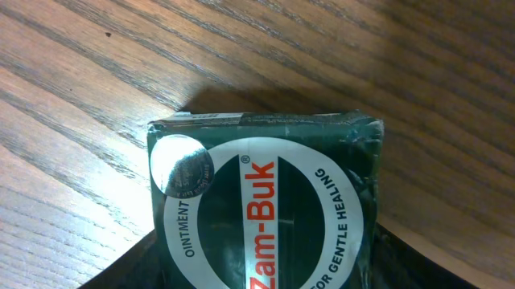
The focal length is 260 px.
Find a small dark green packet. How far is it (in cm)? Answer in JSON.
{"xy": [263, 181], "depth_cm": 6.6}
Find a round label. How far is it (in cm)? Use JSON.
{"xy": [260, 152], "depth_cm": 6.5}
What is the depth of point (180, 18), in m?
0.083
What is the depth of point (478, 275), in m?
0.101
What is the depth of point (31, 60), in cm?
8.8
